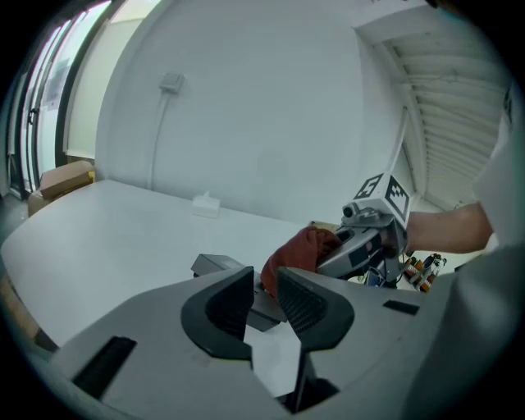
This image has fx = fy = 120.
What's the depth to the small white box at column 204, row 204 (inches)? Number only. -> 16.7
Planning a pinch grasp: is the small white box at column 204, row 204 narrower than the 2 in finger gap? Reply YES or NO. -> NO
